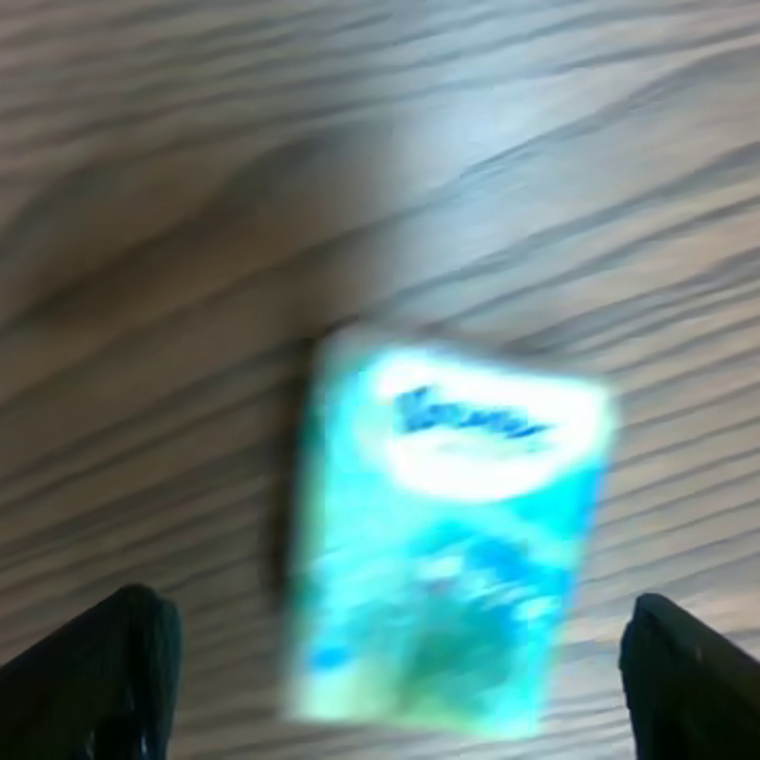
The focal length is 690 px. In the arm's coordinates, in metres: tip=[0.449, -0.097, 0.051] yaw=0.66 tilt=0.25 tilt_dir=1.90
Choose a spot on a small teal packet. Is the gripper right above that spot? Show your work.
Small teal packet: pixel (444, 526)
Going straight down, the gripper lands at: (377, 536)
Gap right in the picture ≈ 0.011 m
Gap up in the picture ≈ 0.001 m
Picture right, in the arm's axes = (cos(yaw), sin(yaw)) = (cos(0.66), sin(0.66)) = (0.790, 0.613)
Picture up, in the arm's axes = (-sin(yaw), cos(yaw)) = (-0.613, 0.790)
Move = gap right * picture right + gap up * picture up = 0.011 * (0.790, 0.613) + 0.001 * (-0.613, 0.790) = (0.008, 0.008) m
Target = tip + move = (0.449, -0.097) + (0.008, 0.008) = (0.457, -0.089) m
Distance to move = sqrt(0.008^2 + 0.008^2) = 0.011 m
Lined up (within 0.02 m)? 0.011 < 0.02, so yes
